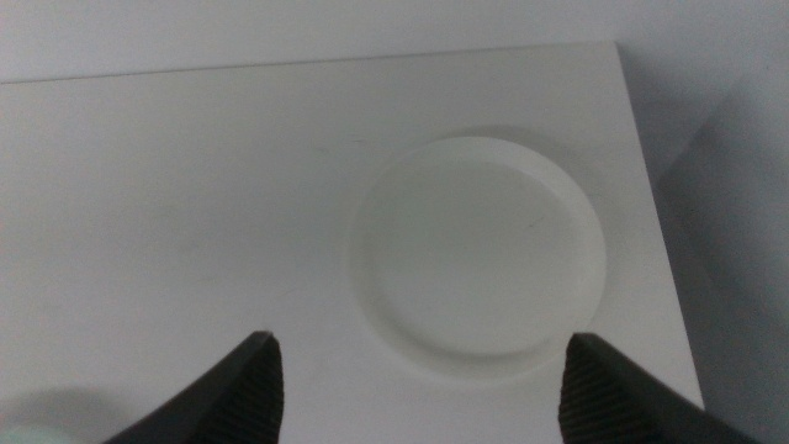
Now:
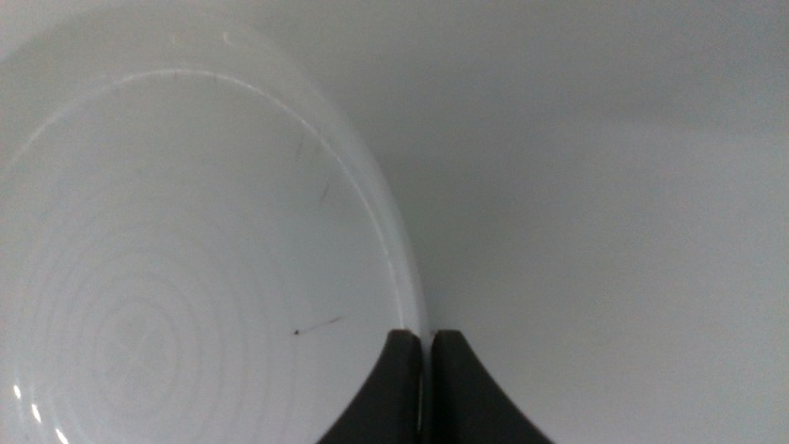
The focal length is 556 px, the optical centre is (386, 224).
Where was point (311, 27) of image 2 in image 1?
[73, 325]
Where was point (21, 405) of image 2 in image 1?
out of view
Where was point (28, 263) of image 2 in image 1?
out of view
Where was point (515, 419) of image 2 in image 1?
on the gripper
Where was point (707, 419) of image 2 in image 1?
out of view
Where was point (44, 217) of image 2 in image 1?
out of view
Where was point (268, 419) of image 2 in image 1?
out of view
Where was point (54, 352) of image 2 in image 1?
out of view
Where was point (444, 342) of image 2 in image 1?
on the gripper
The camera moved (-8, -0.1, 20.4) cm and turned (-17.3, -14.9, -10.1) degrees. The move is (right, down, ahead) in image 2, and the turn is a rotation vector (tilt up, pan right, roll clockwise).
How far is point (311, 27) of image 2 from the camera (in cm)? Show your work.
Match in image 1: (73, 325)
Lens distortion: small
With the camera's turn undone = (73, 325) rotated by (17.3, 14.9, 10.1) degrees = (245, 115)
Shift in y = 115 − 27 = 88 px
Pixels from centre = 115 − 224 = -109 px
Depth = (focal length × move down − pixels from centre × move ahead) ÷ shift = (556 × (-0.1) − (-109) × 20.4) ÷ 88 = (-55.6 − (-2223.6)) ÷ 88 = 2168 ÷ 88 = 24.6 cm
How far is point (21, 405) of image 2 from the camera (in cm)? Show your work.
Match in image 1: out of view, so can't triangulate
Depth ≈ 18.1 cm
